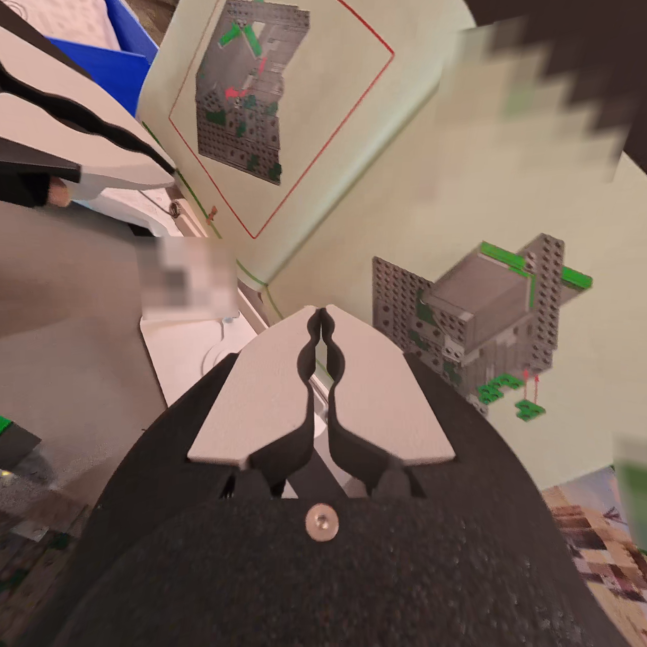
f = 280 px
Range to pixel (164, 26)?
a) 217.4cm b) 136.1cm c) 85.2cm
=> a
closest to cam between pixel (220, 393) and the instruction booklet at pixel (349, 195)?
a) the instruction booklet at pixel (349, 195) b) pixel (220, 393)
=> b
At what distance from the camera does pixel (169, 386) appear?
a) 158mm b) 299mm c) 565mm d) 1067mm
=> b
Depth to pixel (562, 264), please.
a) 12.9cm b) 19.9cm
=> a
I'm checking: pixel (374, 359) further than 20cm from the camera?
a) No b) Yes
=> a
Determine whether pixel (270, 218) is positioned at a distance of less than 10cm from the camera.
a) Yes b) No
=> b
